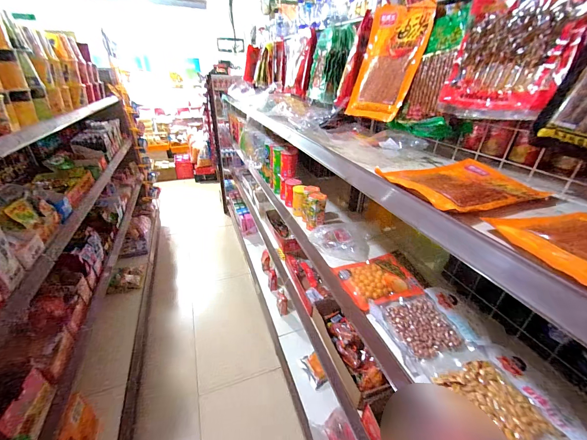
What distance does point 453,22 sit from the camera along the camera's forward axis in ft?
1.991

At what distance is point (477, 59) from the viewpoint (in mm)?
539

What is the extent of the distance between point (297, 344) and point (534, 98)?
132.6 cm

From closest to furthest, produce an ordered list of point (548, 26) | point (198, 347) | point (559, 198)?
point (548, 26) → point (559, 198) → point (198, 347)

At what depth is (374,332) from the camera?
23.53 inches

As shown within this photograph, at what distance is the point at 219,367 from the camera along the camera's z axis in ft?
4.829

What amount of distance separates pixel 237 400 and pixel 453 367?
1280 mm

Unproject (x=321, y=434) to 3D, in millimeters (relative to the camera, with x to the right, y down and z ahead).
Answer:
(110, 836, 1009)

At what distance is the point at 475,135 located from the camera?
75.8 cm

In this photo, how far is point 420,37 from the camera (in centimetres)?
67.6

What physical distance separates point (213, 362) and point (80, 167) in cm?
127.6

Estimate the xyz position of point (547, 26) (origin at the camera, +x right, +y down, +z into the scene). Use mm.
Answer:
(444, -338, 453)

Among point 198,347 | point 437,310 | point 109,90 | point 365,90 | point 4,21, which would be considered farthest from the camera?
point 109,90

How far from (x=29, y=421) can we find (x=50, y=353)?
175mm

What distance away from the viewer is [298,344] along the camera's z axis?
1372mm

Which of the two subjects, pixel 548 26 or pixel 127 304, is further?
pixel 127 304

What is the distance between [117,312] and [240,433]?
968mm

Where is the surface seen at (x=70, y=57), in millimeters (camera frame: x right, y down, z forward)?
(-1186, -865, 1376)

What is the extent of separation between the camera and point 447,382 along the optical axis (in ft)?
1.657

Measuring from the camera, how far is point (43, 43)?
1172 mm

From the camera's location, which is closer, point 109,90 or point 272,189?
point 272,189

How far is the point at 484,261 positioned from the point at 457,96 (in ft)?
1.407

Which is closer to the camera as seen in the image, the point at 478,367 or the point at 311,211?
the point at 478,367
